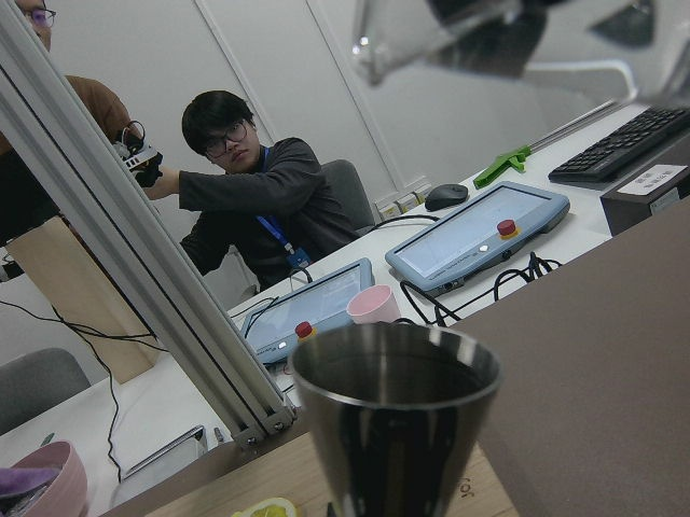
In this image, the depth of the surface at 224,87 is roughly 219 cm.
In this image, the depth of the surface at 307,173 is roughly 136 cm.
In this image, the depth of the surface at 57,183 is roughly 42 cm.
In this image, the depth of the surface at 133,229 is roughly 45 cm.
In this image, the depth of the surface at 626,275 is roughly 49 cm.
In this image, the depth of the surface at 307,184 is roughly 136 cm.
